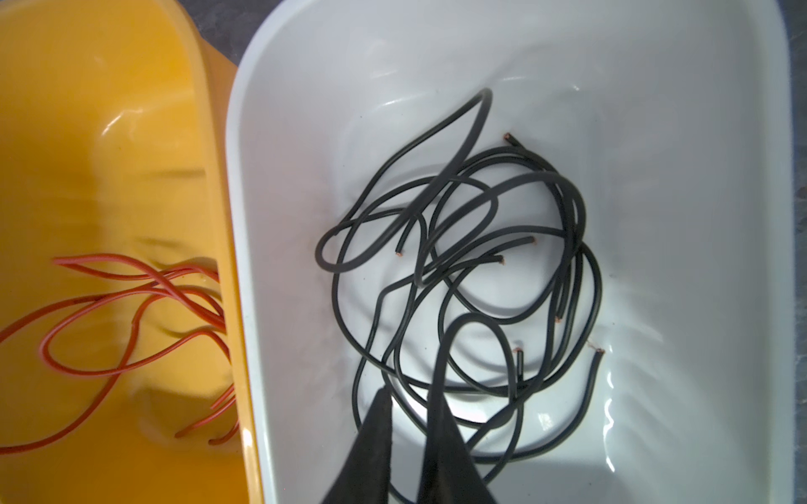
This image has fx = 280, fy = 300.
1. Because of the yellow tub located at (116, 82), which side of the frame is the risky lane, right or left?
left
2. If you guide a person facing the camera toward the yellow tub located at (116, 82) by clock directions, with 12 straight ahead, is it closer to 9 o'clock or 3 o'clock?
3 o'clock
